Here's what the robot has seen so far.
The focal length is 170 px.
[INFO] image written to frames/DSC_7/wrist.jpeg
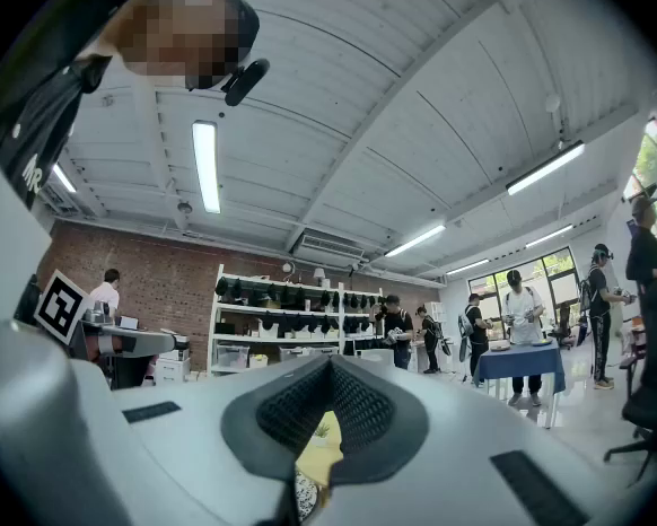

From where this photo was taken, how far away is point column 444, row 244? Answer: 3.54 meters
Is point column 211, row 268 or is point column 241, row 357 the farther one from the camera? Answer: point column 211, row 268
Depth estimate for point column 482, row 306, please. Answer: 4.55 meters
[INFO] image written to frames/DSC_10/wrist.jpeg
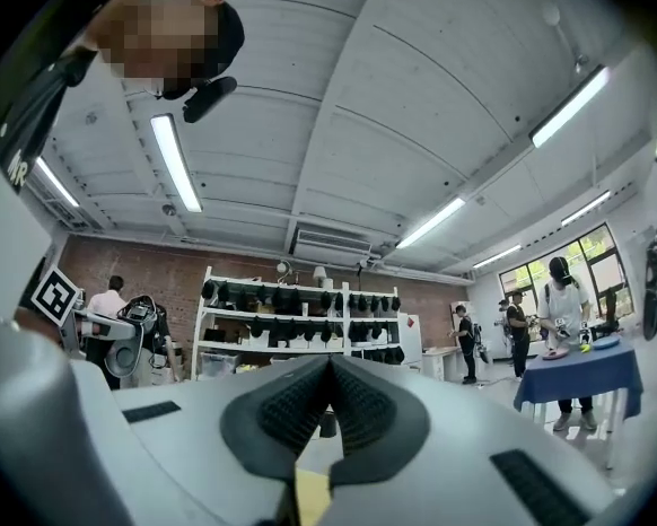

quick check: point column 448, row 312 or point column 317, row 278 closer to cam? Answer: point column 317, row 278
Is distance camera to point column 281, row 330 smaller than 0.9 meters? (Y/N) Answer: N
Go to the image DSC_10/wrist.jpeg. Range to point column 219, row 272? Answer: 2.78 meters
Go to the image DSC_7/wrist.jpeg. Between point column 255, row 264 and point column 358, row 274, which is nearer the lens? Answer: point column 255, row 264
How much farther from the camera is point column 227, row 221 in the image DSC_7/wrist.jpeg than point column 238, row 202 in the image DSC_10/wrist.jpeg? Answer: 0.58 meters
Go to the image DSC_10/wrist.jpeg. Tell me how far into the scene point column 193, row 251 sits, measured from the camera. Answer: 2.74 meters
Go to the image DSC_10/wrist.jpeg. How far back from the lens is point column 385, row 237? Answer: 2.99 meters
